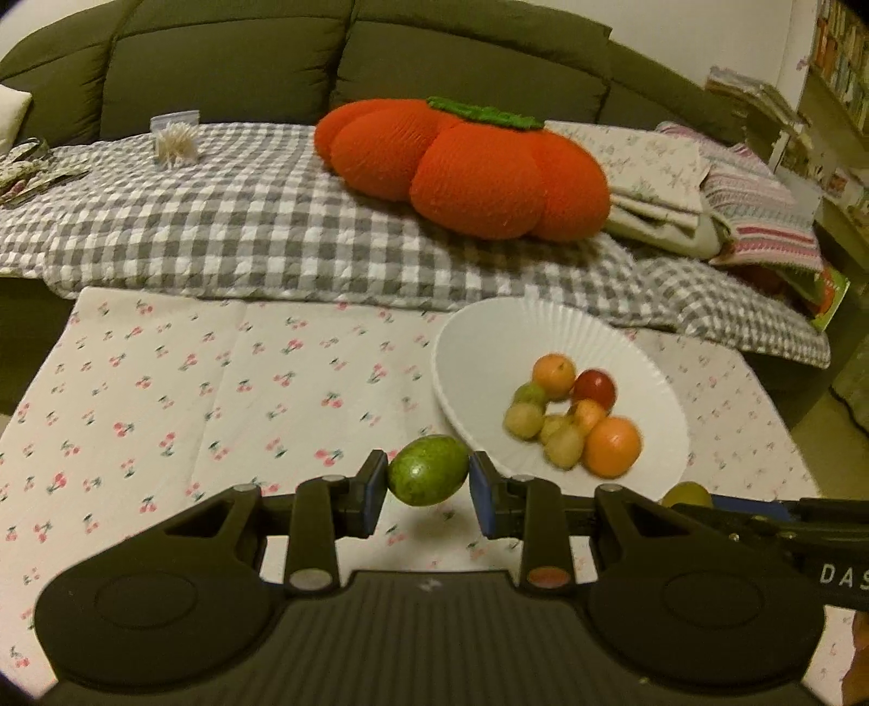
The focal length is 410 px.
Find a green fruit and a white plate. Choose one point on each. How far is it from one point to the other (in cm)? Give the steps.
Green fruit: at (428, 470), depth ~ 14.8 cm
White plate: at (489, 337), depth ~ 32.4 cm
Gap in the image plane ~ 7.9 cm
Depth gap = 32.4 - 14.8 = 17.6 cm
Straight-line distance = sqrt(gap in the image plane**2 + depth gap**2) = sqrt(7.9**2 + 17.6**2) = 19.3 cm
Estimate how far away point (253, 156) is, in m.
0.475
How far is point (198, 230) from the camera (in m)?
0.319
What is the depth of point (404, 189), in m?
0.351
